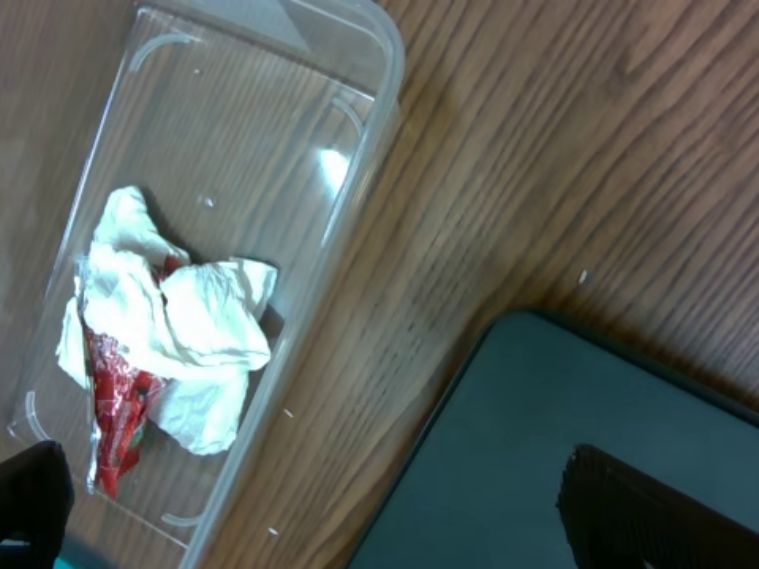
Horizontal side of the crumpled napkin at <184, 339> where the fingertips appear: right
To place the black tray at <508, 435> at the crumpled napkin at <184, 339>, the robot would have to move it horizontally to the left in the image.
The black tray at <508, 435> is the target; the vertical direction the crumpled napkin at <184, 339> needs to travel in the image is down.
